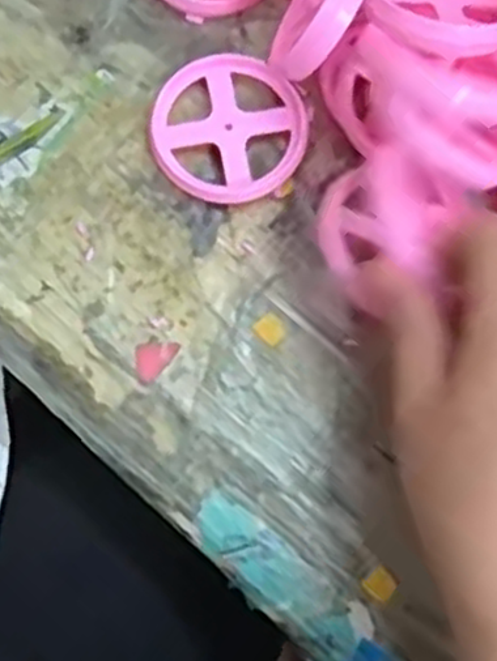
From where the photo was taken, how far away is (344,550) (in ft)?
1.153

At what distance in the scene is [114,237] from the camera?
1.233 feet

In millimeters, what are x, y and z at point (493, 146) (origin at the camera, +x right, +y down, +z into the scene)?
(93, -70, 348)

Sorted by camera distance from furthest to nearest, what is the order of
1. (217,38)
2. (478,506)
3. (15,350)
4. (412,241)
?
(217,38) → (15,350) → (412,241) → (478,506)

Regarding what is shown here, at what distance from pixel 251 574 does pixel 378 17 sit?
213mm

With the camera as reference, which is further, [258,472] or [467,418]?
[258,472]

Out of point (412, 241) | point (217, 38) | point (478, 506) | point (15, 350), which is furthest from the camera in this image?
point (217, 38)

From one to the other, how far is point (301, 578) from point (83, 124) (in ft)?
0.661

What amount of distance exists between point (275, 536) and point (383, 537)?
40 millimetres

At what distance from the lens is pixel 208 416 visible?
0.360 meters

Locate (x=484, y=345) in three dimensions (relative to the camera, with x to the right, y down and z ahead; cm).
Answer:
(7.3, 0.4, 29.1)

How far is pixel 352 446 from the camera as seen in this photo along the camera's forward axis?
362 millimetres

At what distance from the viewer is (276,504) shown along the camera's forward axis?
0.354 meters

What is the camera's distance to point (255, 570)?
350 mm

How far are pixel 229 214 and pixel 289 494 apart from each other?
0.113 m

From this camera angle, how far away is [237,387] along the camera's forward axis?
363mm

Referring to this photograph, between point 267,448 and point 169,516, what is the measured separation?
44 mm

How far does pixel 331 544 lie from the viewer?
1.153 feet

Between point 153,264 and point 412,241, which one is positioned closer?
point 412,241

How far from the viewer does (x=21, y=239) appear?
0.372 meters

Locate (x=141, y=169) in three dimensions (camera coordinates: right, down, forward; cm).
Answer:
(-4.5, -6.8, 38.4)

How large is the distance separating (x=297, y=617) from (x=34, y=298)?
0.155 m

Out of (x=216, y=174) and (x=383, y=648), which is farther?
(x=216, y=174)
